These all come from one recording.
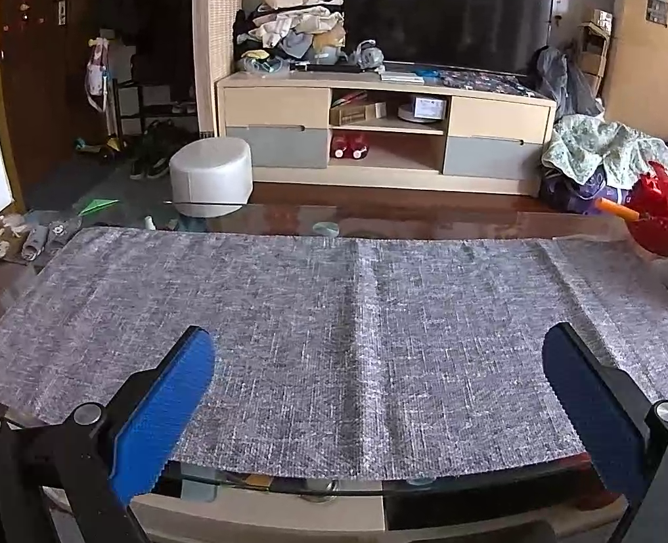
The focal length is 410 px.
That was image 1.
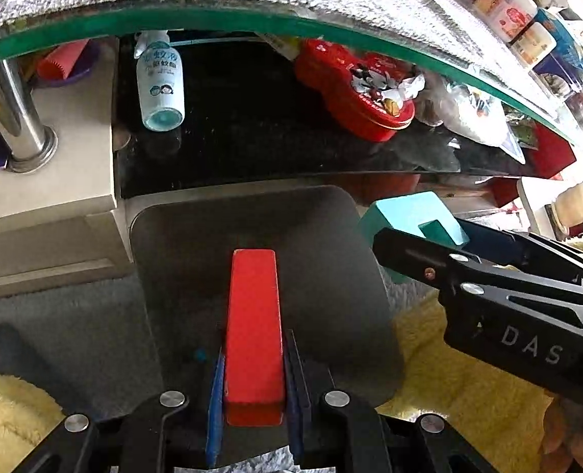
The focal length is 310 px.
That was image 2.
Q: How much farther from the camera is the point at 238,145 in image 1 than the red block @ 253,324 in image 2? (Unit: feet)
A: 4.6 feet
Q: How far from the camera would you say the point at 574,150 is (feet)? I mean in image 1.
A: 5.0 feet
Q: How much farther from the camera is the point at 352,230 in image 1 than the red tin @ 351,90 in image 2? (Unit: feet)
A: 1.2 feet
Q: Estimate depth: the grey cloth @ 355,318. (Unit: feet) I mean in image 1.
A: 1.6 feet
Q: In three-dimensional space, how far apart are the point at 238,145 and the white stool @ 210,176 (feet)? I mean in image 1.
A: 0.9 feet
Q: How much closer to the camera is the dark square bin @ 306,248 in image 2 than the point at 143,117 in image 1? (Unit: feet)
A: 5.7 feet
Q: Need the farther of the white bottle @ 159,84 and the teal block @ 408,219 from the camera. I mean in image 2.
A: the white bottle
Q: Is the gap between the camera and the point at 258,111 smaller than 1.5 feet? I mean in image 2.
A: yes
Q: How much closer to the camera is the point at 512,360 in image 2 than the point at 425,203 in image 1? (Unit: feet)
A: 5.2 feet
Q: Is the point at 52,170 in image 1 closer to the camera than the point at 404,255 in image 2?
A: no
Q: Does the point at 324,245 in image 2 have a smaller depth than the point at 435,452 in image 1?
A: yes
